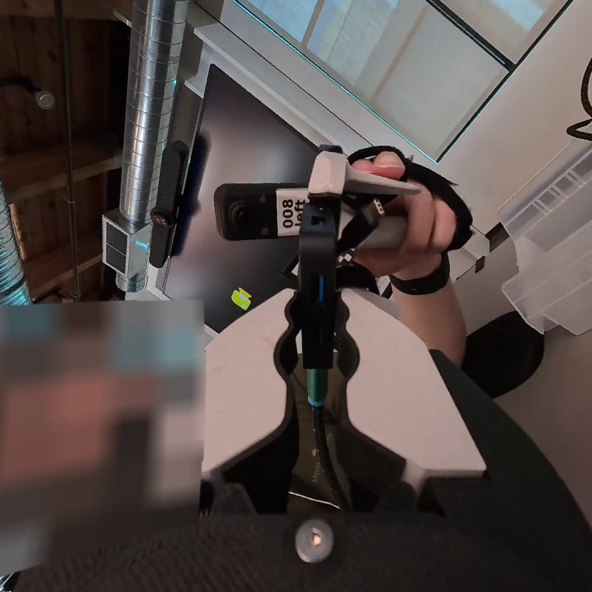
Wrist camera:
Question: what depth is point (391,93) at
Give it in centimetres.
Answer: Depth: 253.2 centimetres.

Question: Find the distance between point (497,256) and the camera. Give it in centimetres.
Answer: Around 61.3 centimetres.

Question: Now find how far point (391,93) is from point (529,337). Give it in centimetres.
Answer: Straight line: 272.5 centimetres.

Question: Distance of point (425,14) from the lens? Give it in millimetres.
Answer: Estimated at 2210 millimetres.

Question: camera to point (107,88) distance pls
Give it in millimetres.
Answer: 3097 millimetres, roughly.

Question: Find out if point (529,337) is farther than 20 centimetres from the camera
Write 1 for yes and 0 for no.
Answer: 1

